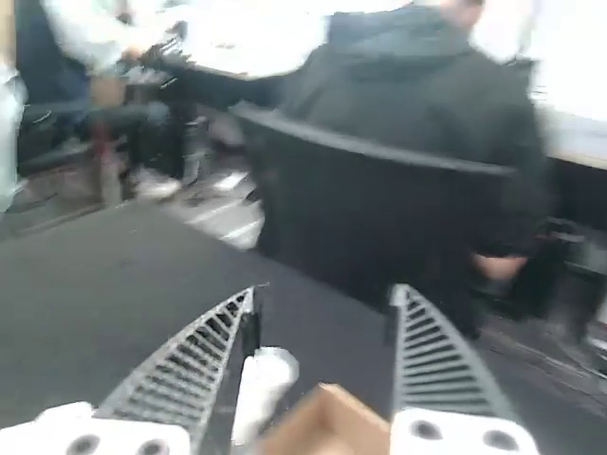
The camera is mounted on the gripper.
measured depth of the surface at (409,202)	0.588 meters
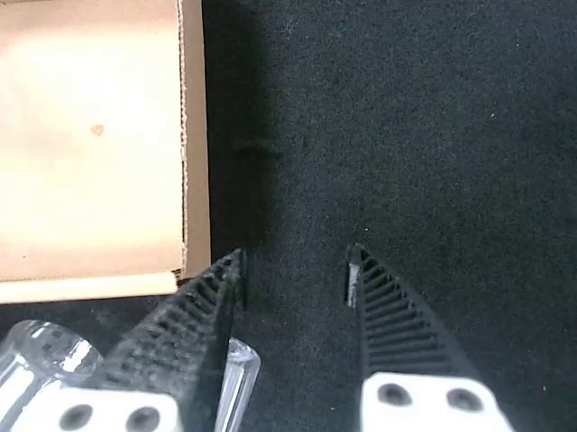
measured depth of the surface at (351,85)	0.187 meters
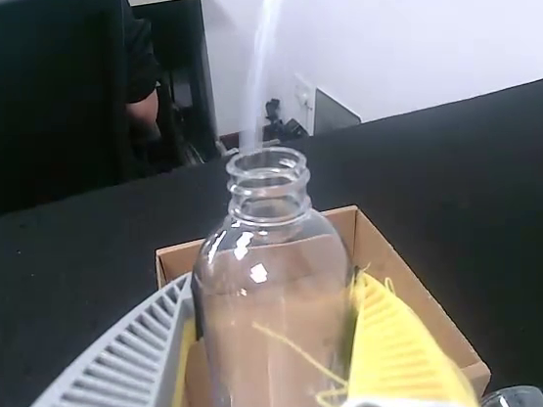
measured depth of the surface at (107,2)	0.557 meters
